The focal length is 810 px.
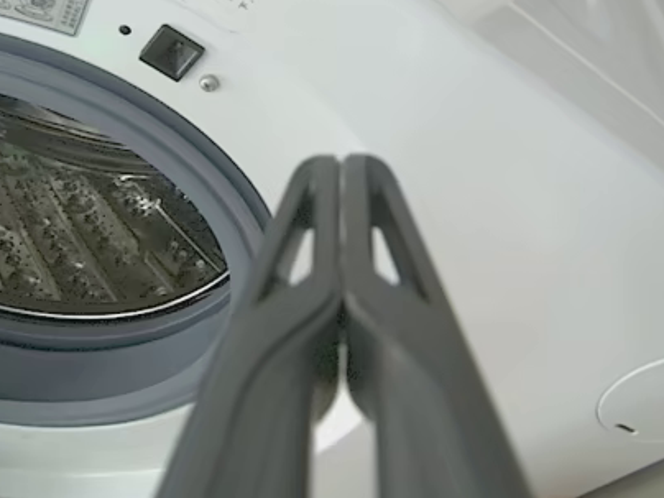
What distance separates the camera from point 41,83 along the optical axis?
36.0cm

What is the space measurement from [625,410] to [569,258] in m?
0.16

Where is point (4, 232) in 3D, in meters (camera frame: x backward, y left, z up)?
(-0.768, 0.311, 0.017)

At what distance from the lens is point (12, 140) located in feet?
2.77

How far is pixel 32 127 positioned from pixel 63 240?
167mm

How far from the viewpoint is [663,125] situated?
1.389 ft

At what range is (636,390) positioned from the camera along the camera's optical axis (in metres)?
0.52

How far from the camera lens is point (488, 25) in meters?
0.34

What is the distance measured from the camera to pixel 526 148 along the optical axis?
366mm

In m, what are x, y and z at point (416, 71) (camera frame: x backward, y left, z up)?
(-0.333, -0.035, 0.075)

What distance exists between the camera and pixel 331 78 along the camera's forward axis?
33.5 centimetres

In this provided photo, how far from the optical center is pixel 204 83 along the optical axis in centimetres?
35.9

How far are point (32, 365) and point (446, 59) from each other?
42.1cm

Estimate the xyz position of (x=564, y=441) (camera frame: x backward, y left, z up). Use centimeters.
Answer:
(-56.6, -15.5, -12.7)

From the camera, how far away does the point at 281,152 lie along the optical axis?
392 millimetres
